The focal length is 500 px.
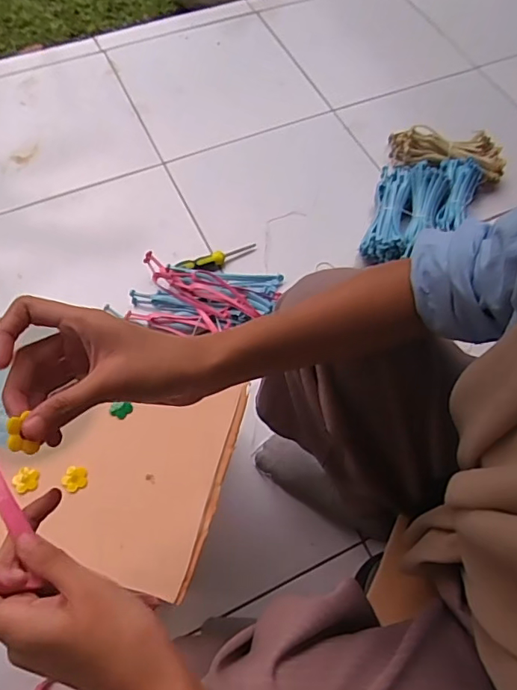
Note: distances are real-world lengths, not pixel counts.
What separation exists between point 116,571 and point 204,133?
1.012 meters

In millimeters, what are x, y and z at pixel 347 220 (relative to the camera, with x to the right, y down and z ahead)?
(200, -277, 1117)

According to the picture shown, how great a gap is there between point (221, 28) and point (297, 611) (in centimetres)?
122.6

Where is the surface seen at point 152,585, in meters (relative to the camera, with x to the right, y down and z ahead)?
(-0.094, 0.213, 0.442)

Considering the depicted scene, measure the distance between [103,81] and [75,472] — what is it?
3.033ft

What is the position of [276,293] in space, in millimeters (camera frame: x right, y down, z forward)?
(31, -87, 847)

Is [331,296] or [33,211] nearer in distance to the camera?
[331,296]

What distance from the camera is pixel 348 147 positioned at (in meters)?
1.043

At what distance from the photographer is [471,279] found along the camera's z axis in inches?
13.32

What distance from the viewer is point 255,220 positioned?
1.087 m

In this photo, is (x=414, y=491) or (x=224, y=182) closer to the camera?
(x=414, y=491)

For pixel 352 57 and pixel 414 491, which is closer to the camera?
pixel 414 491

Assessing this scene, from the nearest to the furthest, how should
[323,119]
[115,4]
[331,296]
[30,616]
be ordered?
1. [30,616]
2. [331,296]
3. [323,119]
4. [115,4]

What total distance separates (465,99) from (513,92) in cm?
13.6

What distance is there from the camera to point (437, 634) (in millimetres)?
395

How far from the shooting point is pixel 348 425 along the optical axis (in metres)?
0.455

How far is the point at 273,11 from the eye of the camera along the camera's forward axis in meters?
1.180

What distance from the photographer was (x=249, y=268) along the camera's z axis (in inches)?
34.26

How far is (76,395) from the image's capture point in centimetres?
28.0

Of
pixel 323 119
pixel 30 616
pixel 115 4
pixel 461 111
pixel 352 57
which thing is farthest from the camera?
pixel 115 4

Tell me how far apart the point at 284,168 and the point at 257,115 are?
253mm

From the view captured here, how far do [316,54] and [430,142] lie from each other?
1.574 feet

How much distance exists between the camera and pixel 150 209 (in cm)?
98.3
